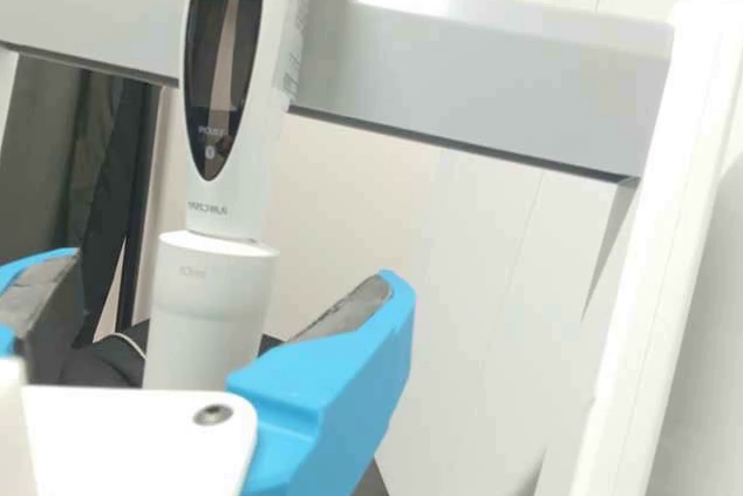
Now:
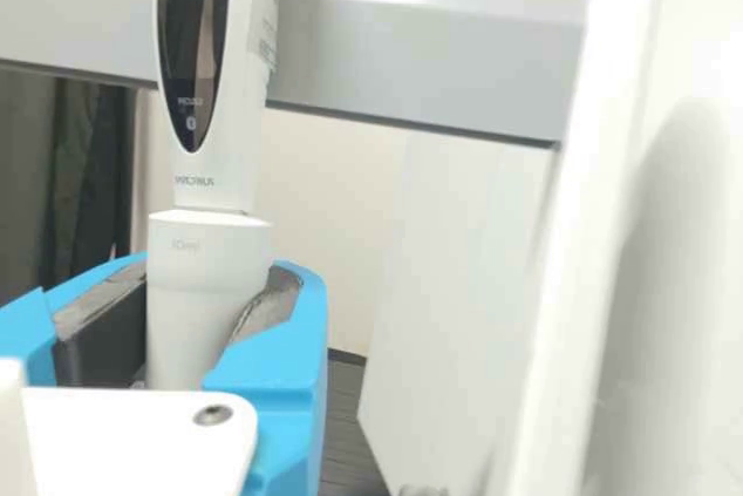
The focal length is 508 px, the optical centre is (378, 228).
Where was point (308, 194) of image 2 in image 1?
[323, 200]
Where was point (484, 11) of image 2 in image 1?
[562, 38]
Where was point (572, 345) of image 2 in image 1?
[638, 393]
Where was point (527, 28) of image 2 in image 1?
[607, 59]
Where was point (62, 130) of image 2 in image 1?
[83, 122]
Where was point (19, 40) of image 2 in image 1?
[76, 37]
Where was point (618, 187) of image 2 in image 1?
[696, 230]
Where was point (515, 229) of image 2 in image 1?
[557, 258]
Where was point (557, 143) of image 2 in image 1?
[632, 179]
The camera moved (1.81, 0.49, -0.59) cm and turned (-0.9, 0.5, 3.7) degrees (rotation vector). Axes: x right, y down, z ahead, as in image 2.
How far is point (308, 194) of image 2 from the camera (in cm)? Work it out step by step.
In image 1: (323, 200)
Lens distortion: small
Without the rotation = (323, 200) rotated by (0.9, -0.5, -3.7) degrees = (317, 196)
Disparity in x = 317 − 308 = 9 px, too small to triangulate
Estimated depth ≈ 105.1 cm
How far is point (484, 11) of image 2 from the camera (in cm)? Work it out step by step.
In image 1: (562, 38)
Lens distortion: small
Without the rotation = (562, 38) rotated by (0.9, -0.5, -3.7) degrees = (545, 18)
Disparity in x = 545 − 484 = 61 px
Pixels from centre = 545 − 378 = 167 px
Depth = (focal length × move right − pixels from centre × move ahead) ÷ disparity = (508 × 1.81 − 167 × (-0.59)) ÷ 61 = (919.48 − (-98.53)) ÷ 61 = 1018.01 ÷ 61 = 16.7 cm
